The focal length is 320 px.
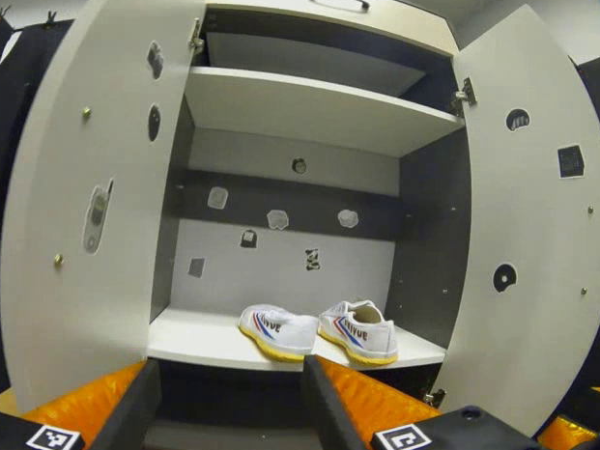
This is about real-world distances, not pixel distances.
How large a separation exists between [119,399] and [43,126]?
13.9cm

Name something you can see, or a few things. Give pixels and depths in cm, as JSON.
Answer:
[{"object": "shoe cabinet", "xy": [326, 9], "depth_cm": 41.4}]

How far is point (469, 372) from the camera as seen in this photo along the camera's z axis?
39.0cm

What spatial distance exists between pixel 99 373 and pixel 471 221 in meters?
0.55

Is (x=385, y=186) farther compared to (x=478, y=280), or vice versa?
(x=385, y=186)

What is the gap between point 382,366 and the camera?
1.344 feet

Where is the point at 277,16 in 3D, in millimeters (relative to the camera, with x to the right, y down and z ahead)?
(-13, -400, 414)

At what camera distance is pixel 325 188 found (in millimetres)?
694

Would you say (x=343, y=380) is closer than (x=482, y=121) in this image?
Yes

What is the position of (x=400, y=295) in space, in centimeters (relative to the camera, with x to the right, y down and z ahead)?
(23.7, 17.9, 67.2)

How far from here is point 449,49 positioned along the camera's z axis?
1.512 feet

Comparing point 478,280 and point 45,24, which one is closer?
point 478,280

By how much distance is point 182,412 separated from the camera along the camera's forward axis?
0.48m

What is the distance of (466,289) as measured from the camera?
1.504ft

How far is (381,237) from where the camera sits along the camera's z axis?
28.60 inches

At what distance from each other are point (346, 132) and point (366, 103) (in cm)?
14.2

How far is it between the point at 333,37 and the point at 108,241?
53.8 centimetres

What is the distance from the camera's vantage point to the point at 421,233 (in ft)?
2.06
